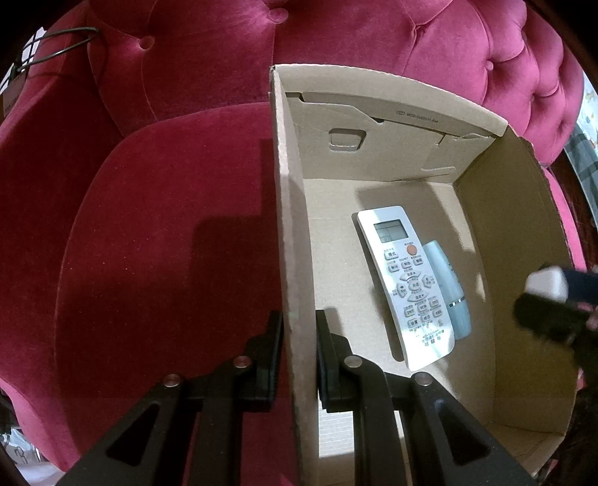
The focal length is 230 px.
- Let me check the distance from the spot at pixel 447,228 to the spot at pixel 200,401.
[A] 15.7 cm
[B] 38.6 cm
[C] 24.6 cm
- C
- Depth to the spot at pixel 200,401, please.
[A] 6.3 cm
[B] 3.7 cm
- A
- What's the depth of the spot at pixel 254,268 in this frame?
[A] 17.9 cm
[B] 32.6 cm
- A
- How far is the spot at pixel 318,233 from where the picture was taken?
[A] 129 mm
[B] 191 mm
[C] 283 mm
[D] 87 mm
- B
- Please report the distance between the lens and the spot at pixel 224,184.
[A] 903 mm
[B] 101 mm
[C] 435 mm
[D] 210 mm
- D
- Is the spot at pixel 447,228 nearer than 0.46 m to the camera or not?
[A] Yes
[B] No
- A
